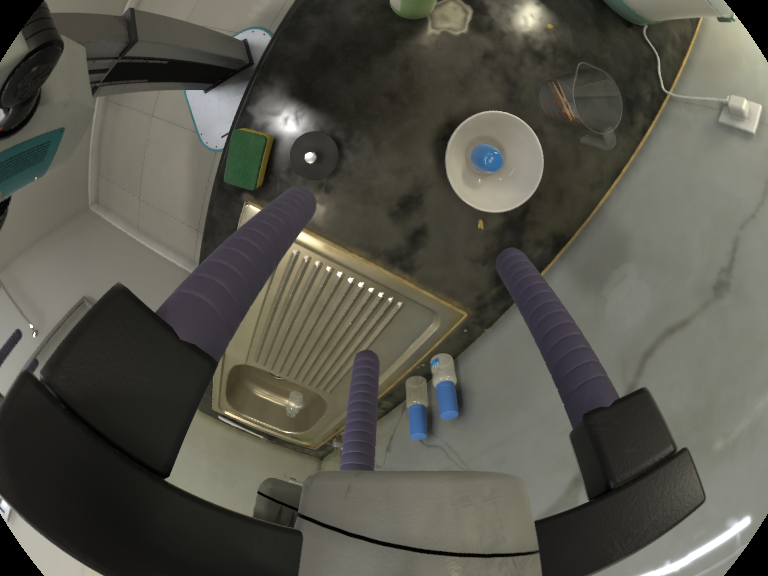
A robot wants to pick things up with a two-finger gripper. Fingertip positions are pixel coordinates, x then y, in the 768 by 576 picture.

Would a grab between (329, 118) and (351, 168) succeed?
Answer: No

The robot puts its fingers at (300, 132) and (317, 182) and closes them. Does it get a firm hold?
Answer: Yes

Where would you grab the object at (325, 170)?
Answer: [[304, 131], [326, 180]]

